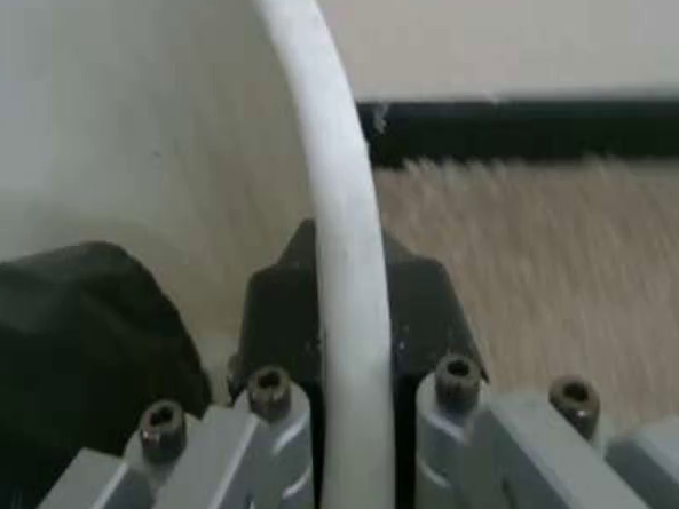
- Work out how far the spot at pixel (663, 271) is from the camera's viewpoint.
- 37.7 cm.
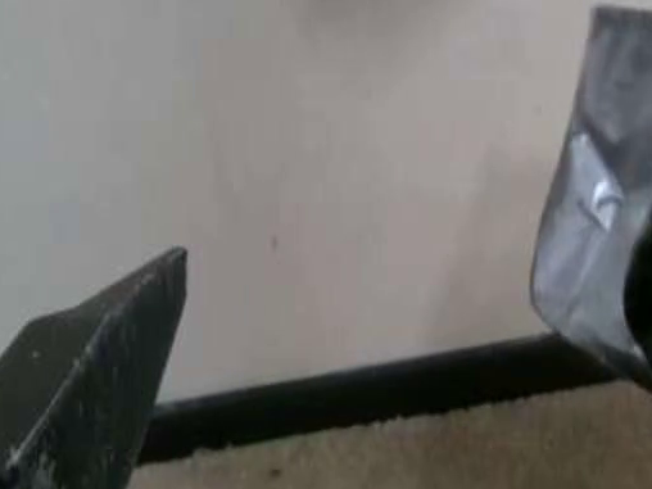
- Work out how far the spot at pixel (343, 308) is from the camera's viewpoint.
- 53.1 cm.
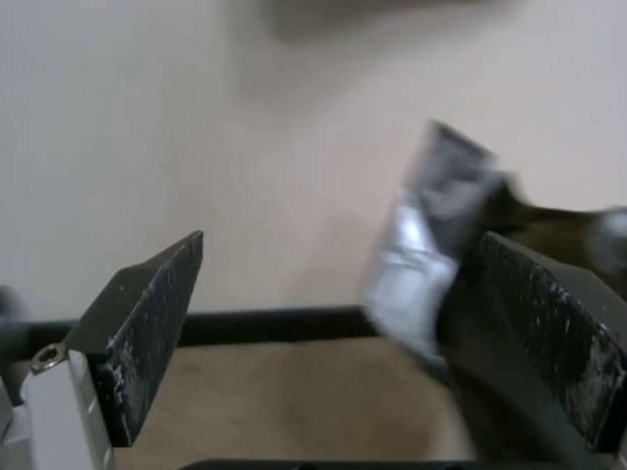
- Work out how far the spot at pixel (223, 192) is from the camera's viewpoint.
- 41.1 cm.
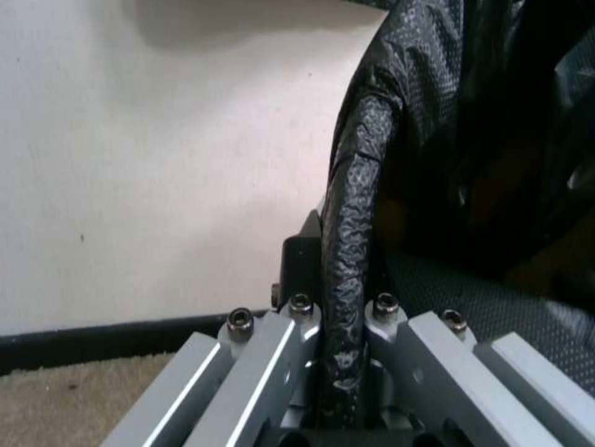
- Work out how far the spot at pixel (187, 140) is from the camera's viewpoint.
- 35.1 cm.
